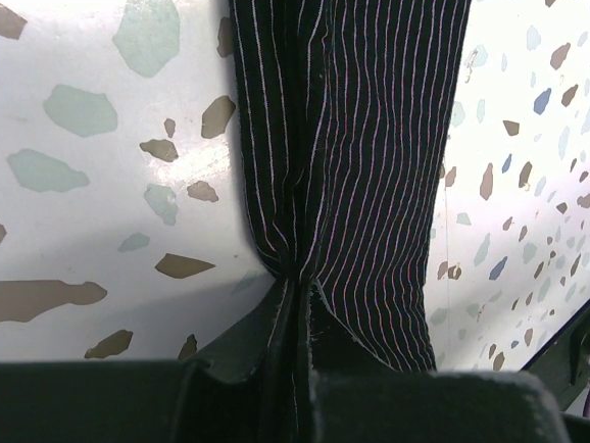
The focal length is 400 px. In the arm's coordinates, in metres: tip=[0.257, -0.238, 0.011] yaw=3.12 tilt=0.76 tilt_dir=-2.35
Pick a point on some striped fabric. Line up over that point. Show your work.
Striped fabric: pixel (348, 54)
Where the gripper would land: (290, 278)
Offset right in the image ≈ 0.021 m
Offset up in the image ≈ 0.081 m
Image right, in the arm's axes = (cos(yaw), sin(yaw)) = (cos(3.12), sin(3.12)) = (-1.000, 0.022)
Image up, in the arm's axes = (-sin(yaw), cos(yaw)) = (-0.022, -1.000)
Move = offset right * image right + offset up * image up = 0.021 * (-1.000, 0.022) + 0.081 * (-0.022, -1.000) = (-0.023, -0.081) m
New position = tip + move = (0.257, -0.238) + (-0.023, -0.081) = (0.234, -0.319) m
Distance to move = sqrt((-0.023)^2 + (-0.081)^2) = 0.084 m
Lined up before moving (within 0.02 m)? 0.084 >= 0.02, so no
